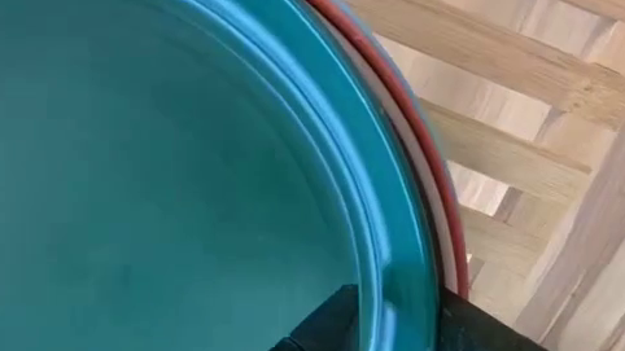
Would a small pan to the left move the round dark teal plate at 138,189 closer to the edge of the picture?
=> No.
To shove the round dark teal plate at 138,189 toward the middle of the image, which side of it do you press on, left or right?
=> Left.
